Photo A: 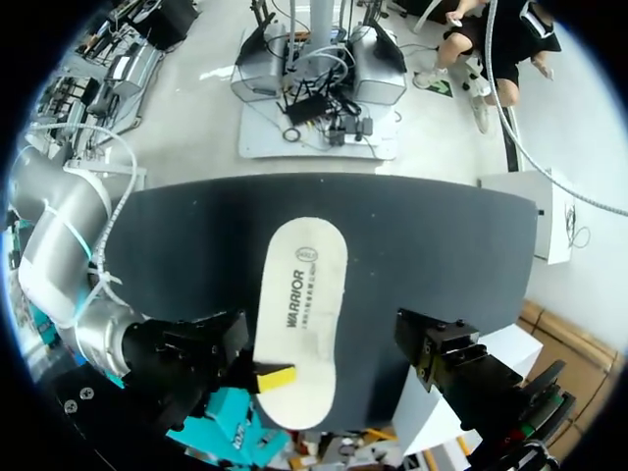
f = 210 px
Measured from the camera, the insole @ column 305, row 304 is 0.167 meters away.
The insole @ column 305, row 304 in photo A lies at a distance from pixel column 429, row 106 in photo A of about 1.376 meters.
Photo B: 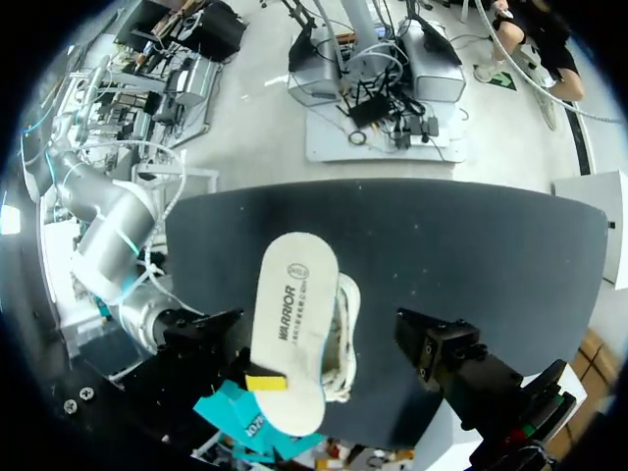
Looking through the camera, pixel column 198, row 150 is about 1.410 meters away.
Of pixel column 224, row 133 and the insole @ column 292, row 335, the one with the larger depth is pixel column 224, row 133.
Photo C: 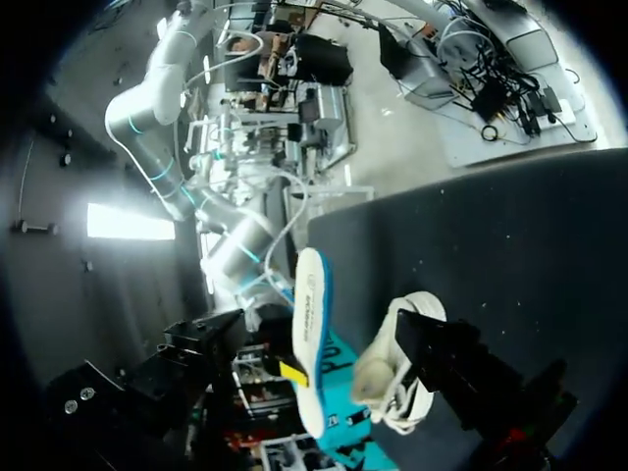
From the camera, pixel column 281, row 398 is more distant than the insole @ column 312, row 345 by 3.398 meters.
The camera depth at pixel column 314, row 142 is 2.139 meters.
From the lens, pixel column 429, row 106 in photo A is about 0.956 meters away.
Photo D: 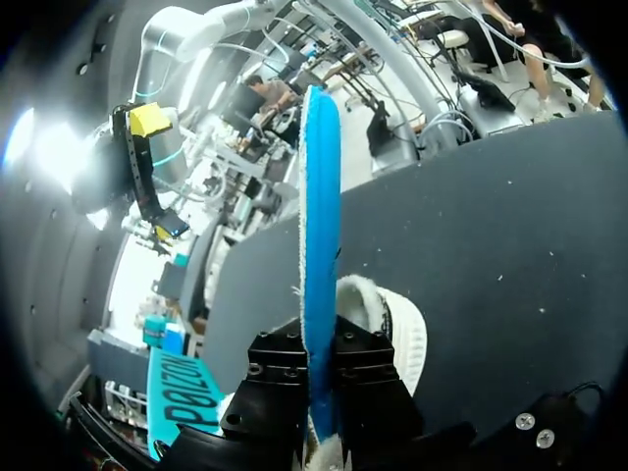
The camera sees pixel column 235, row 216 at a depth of 3.089 meters.
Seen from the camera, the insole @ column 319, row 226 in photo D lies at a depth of 0.069 meters.
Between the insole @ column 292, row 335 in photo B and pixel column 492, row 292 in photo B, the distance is 0.295 meters.
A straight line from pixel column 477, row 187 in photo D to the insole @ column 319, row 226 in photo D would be 0.146 meters long.
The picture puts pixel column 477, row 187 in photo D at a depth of 0.130 meters.
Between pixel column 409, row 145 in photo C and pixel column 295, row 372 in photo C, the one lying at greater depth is pixel column 409, row 145 in photo C.
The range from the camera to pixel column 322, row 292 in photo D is 0.076 meters.
